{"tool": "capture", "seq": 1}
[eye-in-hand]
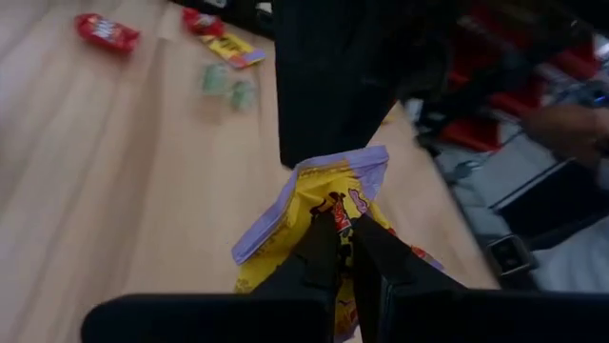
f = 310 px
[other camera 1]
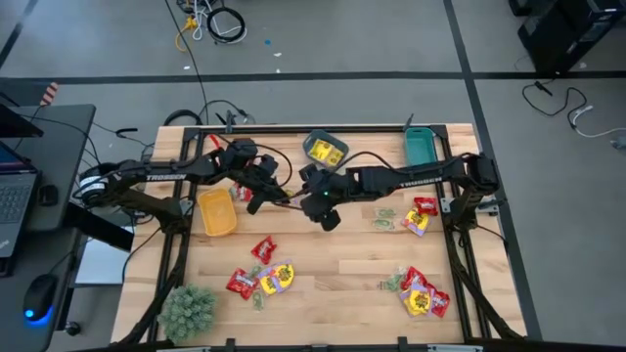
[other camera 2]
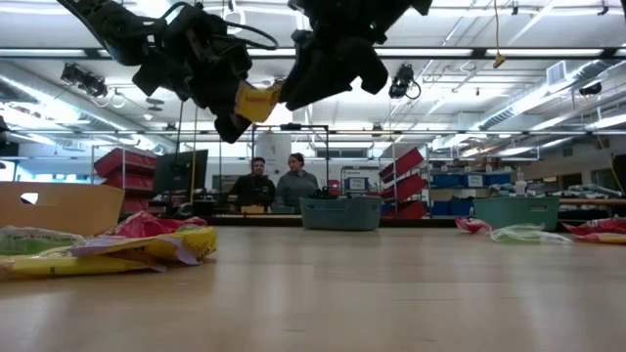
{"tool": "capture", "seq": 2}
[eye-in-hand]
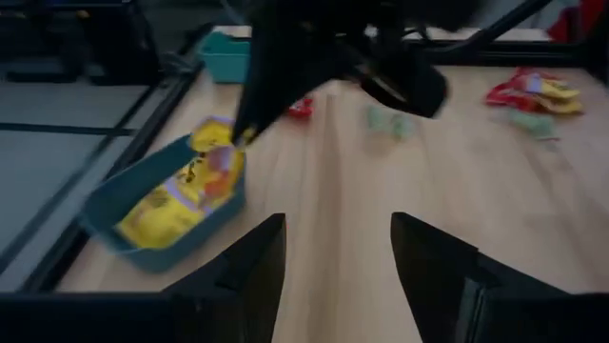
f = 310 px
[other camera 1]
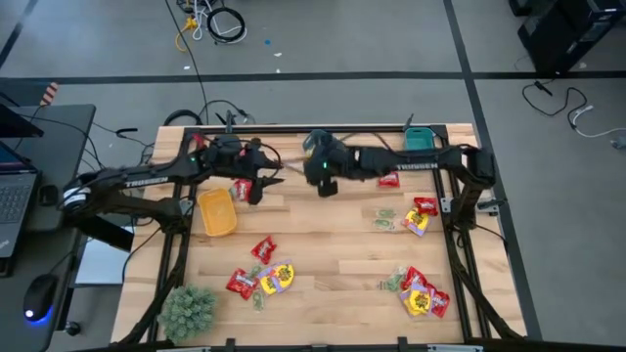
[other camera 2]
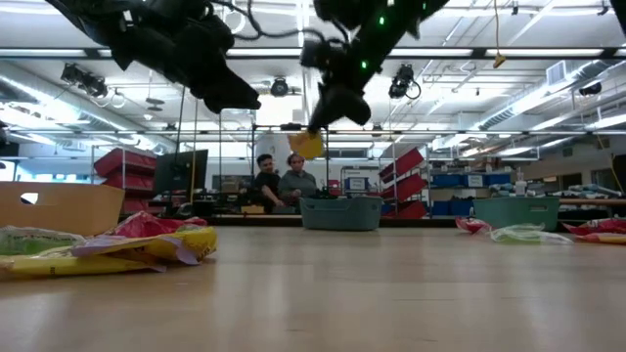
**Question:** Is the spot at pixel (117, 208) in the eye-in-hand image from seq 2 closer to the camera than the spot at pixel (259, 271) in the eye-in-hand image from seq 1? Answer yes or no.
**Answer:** no

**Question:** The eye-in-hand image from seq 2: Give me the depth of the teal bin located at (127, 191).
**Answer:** 0.335m

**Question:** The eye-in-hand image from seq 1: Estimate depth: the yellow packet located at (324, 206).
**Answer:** 0.105m

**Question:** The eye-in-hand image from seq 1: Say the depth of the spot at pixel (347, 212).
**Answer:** 0.102m

